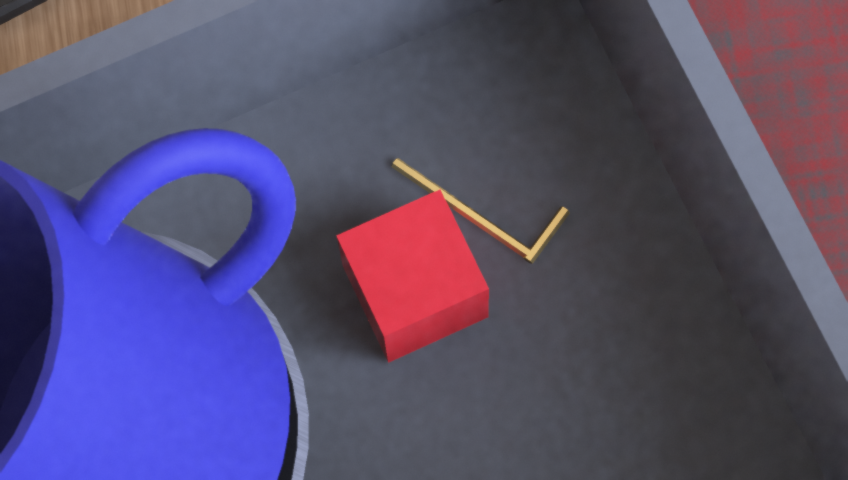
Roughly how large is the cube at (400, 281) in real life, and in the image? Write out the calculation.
Physical size: about 3.3 cm
Edges: (359, 301), (469, 250)
Size in the image = sqrt((469 - 359)^2 + (301 - 250)^2) = 121 px
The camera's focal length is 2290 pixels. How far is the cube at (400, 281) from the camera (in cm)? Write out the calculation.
Distance = focal length * physical size / size in the image = 2290 * 3.3 / 121 = 62.5 cm
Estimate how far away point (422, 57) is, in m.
0.650
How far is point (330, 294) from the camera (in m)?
0.631
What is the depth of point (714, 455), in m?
0.616
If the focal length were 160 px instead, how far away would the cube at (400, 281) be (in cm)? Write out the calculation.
Distance = focal length * physical size / size in the image = 160 * 3.3 / 121 = 4.4 cm
